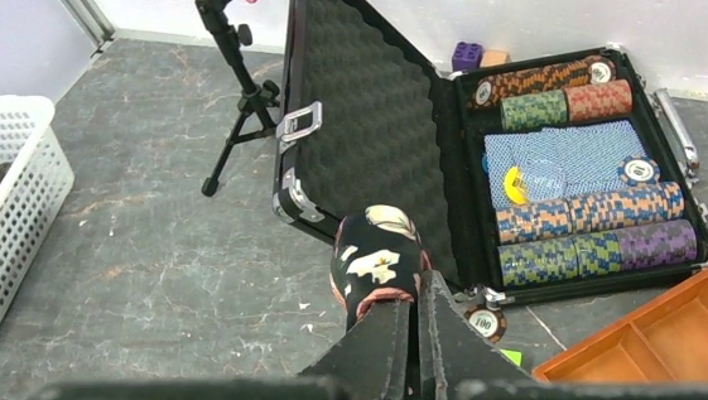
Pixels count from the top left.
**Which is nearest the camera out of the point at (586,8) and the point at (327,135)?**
The closer one is the point at (327,135).

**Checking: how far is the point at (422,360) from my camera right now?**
Maybe 86 mm.

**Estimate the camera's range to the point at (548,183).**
Around 524 mm.

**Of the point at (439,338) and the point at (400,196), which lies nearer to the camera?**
Should be the point at (439,338).

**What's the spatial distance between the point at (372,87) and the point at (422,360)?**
About 449 mm.

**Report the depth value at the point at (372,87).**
Somewhere near 516 mm.

